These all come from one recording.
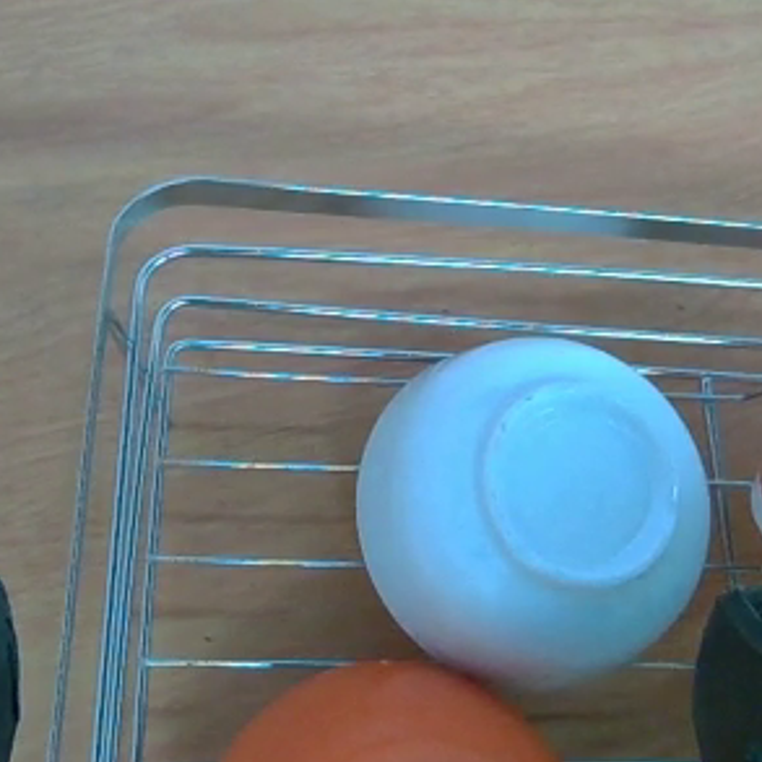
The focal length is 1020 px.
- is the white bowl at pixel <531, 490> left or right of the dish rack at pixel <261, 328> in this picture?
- Right.
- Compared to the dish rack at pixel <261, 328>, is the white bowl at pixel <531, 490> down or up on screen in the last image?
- Down.
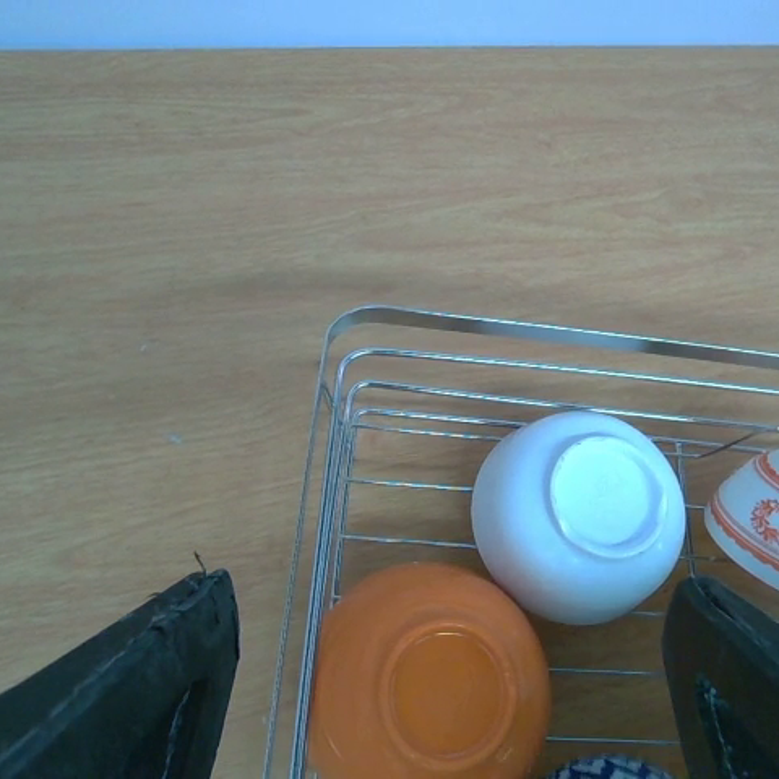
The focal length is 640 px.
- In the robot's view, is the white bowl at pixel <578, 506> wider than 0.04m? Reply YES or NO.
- YES.
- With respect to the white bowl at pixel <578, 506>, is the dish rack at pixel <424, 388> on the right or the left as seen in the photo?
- Left.
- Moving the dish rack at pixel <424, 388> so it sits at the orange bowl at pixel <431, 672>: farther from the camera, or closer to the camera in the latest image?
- Closer.
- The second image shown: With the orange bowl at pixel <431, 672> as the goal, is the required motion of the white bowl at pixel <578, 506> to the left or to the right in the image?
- Left.
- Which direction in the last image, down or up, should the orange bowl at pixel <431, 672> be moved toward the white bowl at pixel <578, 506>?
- Up.
